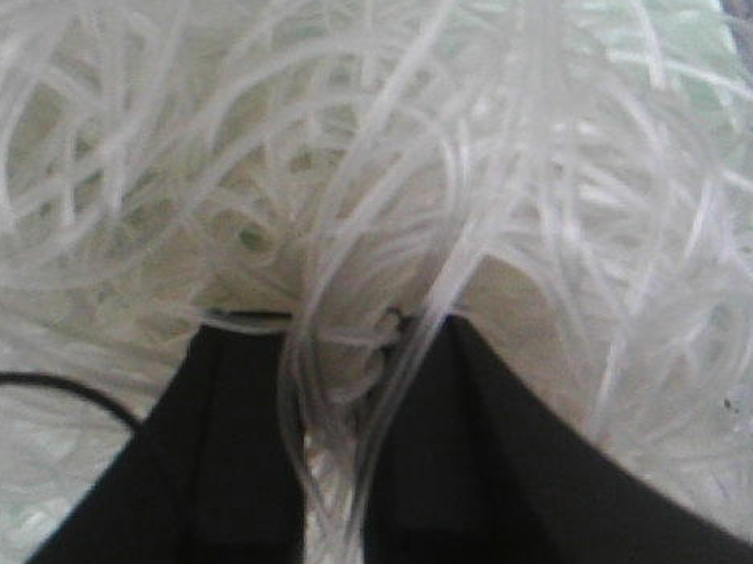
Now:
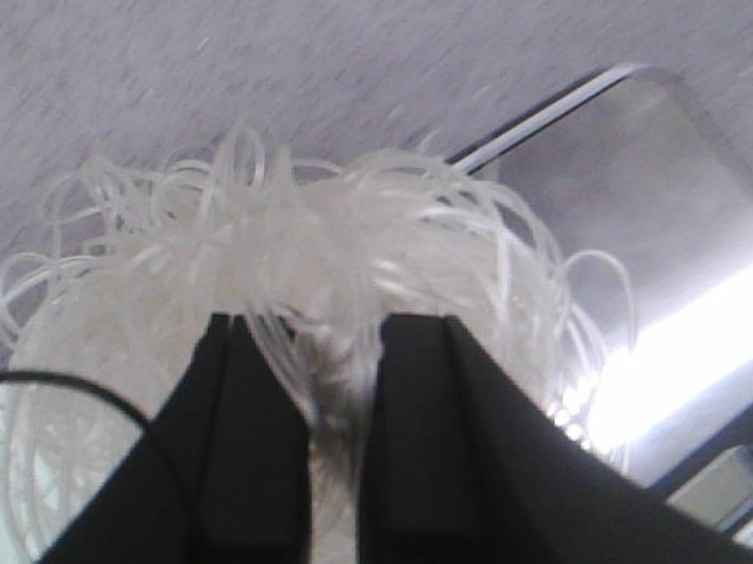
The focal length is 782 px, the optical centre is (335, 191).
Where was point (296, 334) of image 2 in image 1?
moved
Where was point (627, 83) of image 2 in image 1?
out of view
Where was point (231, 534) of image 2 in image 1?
on the gripper
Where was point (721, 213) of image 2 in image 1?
out of view
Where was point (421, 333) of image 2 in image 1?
on the gripper
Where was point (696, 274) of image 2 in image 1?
out of view
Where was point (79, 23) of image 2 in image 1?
out of view
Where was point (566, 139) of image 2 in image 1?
out of view
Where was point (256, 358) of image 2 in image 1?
on the gripper
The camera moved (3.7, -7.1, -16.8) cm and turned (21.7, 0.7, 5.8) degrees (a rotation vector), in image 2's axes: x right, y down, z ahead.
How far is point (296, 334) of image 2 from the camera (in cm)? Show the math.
Same point in image 1: it moved, so can't triangulate
Depth by eye ≈ 10.9 cm
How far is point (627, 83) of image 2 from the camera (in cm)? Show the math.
Same point in image 1: out of view, so can't triangulate
Depth by eye ≈ 40.5 cm
